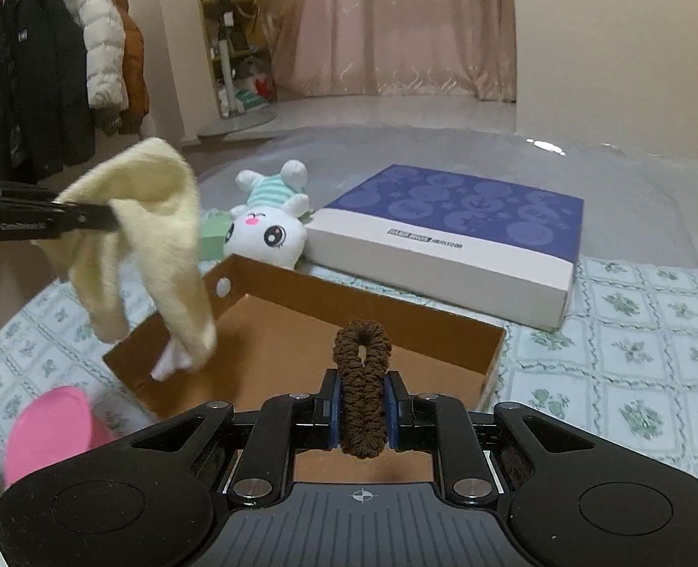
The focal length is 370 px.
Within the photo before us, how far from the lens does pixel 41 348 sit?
439 millimetres

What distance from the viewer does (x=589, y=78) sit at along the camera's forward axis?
0.821 m

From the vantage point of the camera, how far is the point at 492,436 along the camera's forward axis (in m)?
0.083

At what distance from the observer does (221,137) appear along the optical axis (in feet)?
4.930

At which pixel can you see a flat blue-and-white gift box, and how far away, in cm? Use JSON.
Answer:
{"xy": [463, 239], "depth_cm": 43.0}

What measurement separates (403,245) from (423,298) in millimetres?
68

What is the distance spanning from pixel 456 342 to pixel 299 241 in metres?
0.241

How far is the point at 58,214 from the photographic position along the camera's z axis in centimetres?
18.8

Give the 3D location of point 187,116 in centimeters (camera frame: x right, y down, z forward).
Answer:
(-79.2, -81.6, 158.4)

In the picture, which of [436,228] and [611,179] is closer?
[436,228]

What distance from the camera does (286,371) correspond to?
375 millimetres

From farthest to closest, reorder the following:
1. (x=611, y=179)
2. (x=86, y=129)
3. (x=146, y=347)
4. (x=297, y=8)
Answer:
(x=297, y=8) → (x=86, y=129) → (x=611, y=179) → (x=146, y=347)

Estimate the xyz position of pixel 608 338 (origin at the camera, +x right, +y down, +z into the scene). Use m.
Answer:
(0.285, 0.059, 0.338)

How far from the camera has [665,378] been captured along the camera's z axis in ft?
0.907

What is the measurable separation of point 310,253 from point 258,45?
6.298ft

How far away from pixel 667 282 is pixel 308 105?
72.67 inches

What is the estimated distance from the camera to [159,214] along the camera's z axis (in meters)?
0.258

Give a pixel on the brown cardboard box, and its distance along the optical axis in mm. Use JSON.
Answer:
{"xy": [282, 344], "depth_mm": 407}

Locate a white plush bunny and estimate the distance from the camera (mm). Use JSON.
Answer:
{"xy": [267, 224], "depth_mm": 472}

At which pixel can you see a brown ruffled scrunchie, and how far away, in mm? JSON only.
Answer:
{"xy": [362, 384], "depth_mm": 119}

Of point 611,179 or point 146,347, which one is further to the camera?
point 611,179

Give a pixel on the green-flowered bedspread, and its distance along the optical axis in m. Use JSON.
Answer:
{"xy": [663, 368], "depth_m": 0.286}
